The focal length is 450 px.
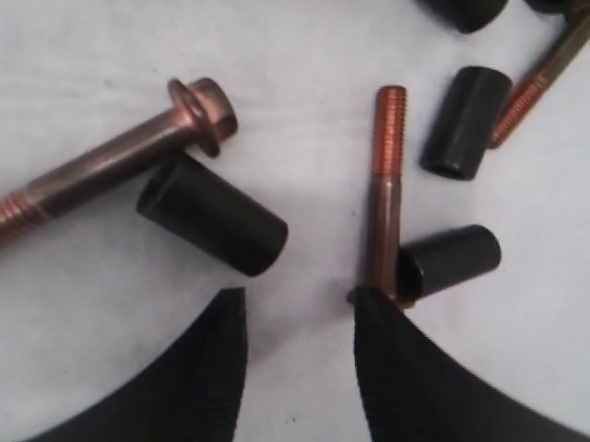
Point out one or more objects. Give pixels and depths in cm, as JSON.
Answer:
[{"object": "copper bolt", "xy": [101, 170], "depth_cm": 10.5}, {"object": "black sleeve", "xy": [212, 214], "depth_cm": 11.1}]

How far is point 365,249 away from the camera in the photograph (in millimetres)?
149

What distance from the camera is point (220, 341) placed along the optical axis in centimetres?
8.9

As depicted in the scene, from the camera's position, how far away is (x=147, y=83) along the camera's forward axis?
0.381 ft

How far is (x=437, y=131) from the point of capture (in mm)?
152

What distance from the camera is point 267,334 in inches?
5.37

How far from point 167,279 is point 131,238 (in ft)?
0.05

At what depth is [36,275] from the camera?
10.9cm

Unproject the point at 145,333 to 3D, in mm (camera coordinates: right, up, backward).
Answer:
(-40, -35, -121)

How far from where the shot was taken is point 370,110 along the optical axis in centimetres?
14.5

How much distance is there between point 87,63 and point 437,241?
11.6cm

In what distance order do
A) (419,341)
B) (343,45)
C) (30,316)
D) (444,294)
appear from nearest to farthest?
1. (419,341)
2. (30,316)
3. (343,45)
4. (444,294)

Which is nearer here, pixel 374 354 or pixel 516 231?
pixel 374 354

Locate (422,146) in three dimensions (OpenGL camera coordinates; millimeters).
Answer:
(43, 19, -155)

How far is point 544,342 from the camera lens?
19.2cm

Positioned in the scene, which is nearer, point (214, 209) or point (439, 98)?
point (214, 209)

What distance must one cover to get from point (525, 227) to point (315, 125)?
100 mm
